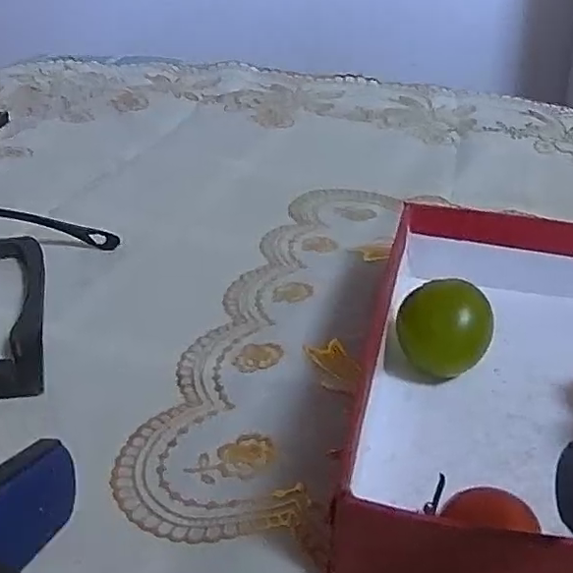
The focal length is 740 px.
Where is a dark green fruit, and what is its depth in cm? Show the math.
Location: (443, 322)
Opposite edges: (409, 361), (480, 291)
Apparent span = sqrt((480 - 409)^2 + (361 - 291)^2) = 100 px
Physical span: about 3.5 cm
Depth = focal length * physical span / apparent span = 740 * 3.5 / 100 = 25.9 cm
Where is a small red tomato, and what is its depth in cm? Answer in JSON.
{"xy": [497, 504], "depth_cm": 16.8}
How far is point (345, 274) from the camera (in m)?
0.330
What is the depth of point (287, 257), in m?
0.343
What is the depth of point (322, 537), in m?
0.187
